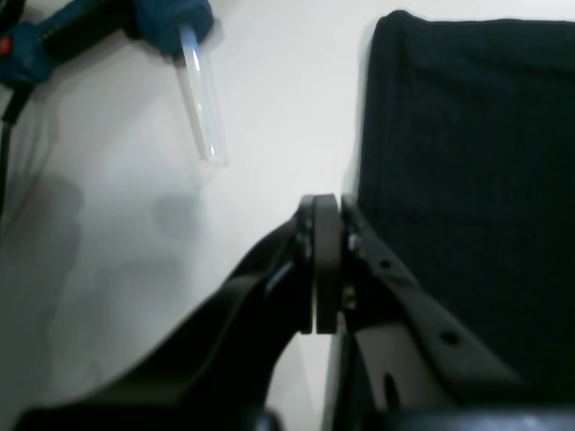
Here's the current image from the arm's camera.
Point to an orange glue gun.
No orange glue gun in this image
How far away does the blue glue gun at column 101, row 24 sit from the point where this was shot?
Roughly 25.8 centimetres
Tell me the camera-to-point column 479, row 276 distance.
Roughly 20.9 centimetres
